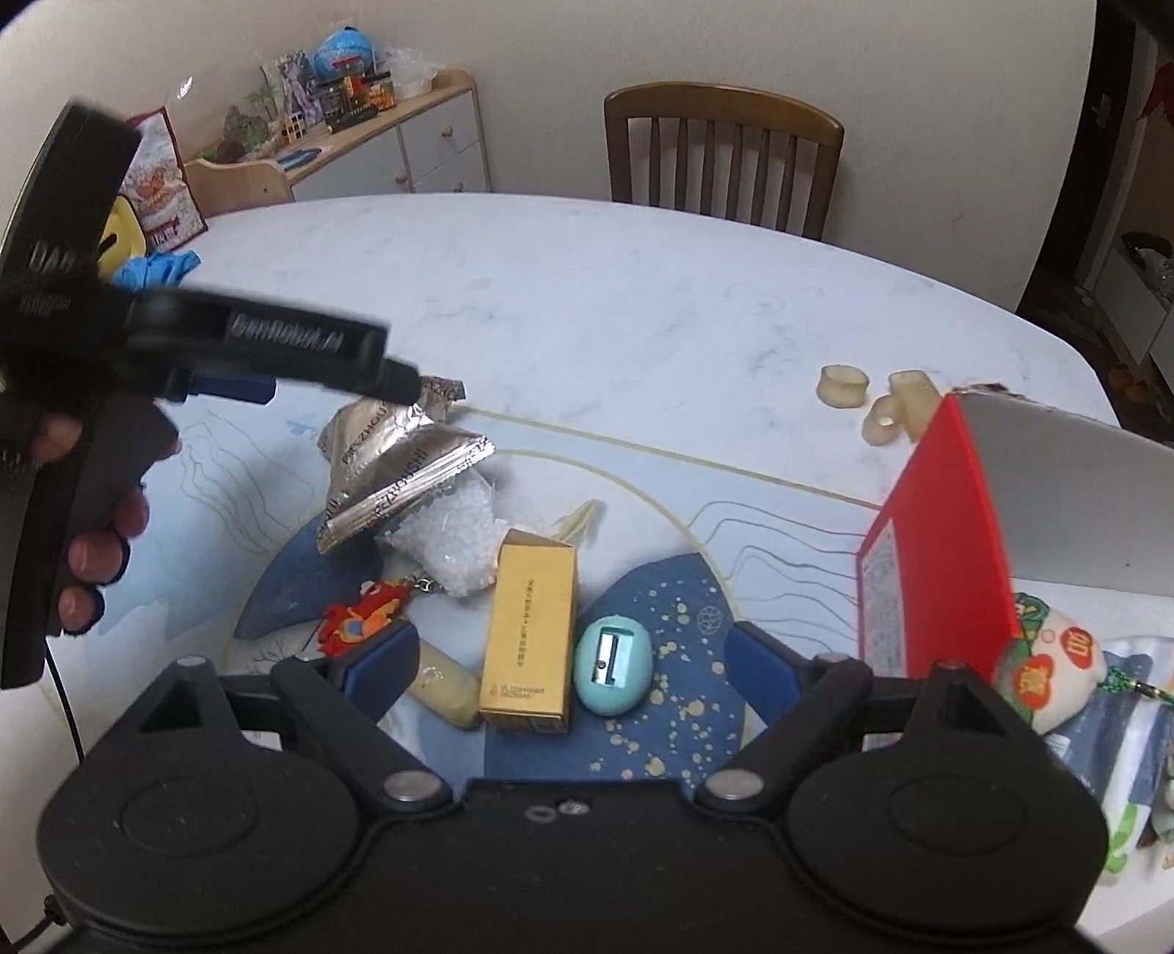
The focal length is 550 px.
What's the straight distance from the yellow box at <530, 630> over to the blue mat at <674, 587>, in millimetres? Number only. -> 75
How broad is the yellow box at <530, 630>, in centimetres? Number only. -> 3.2
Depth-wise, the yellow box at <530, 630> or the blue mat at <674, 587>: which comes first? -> yellow box
